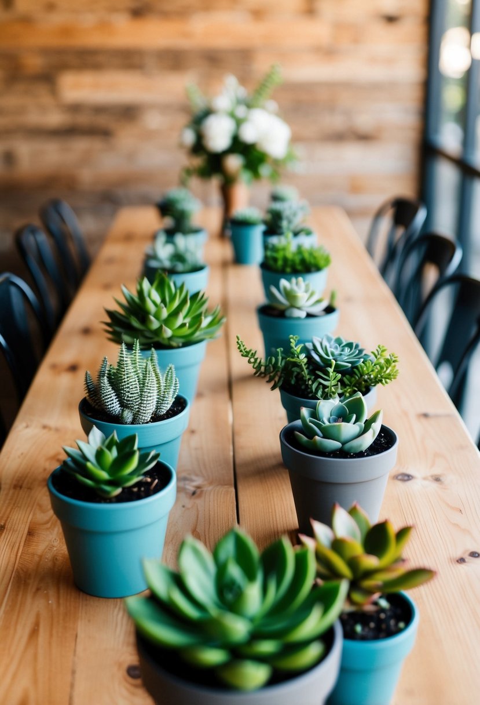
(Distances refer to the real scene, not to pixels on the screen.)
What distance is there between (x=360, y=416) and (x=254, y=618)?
0.39 metres

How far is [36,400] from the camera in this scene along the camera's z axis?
1459mm

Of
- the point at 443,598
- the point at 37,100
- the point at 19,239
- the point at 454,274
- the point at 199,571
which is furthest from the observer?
the point at 37,100

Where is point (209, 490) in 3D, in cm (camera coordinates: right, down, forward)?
(-5, 21, 112)

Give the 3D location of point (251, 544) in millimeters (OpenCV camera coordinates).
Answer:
(10, 172, 667)

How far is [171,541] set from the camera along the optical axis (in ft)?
3.23

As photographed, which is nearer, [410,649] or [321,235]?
[410,649]

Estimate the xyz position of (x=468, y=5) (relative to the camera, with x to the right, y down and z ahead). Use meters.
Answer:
(1.04, -1.58, 3.39)

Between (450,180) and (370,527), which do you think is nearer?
(370,527)

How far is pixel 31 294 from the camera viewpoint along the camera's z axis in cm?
215

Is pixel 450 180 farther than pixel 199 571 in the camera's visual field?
Yes

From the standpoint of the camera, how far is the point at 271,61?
388 centimetres

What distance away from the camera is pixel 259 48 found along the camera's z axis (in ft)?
12.6

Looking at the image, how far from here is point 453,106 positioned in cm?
375

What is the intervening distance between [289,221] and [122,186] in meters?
2.21

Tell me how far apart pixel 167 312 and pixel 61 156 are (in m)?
3.02

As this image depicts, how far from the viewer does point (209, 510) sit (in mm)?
1058

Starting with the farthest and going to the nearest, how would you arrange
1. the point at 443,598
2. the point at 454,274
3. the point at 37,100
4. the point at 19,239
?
the point at 37,100 > the point at 19,239 > the point at 454,274 > the point at 443,598

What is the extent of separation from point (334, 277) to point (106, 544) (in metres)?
1.56

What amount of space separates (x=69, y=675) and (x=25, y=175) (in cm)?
363

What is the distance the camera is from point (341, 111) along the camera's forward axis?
397cm

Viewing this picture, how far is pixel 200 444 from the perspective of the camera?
1273 mm

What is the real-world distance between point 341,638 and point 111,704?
0.84 ft
